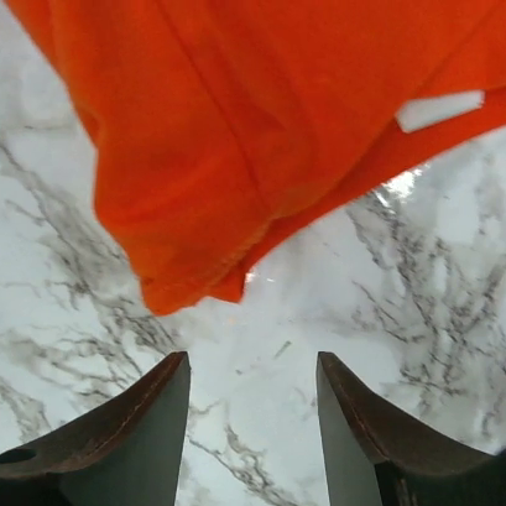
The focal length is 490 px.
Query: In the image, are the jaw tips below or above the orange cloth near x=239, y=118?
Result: below
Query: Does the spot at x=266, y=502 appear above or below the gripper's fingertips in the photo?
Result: below
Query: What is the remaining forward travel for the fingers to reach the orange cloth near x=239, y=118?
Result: ~58 mm
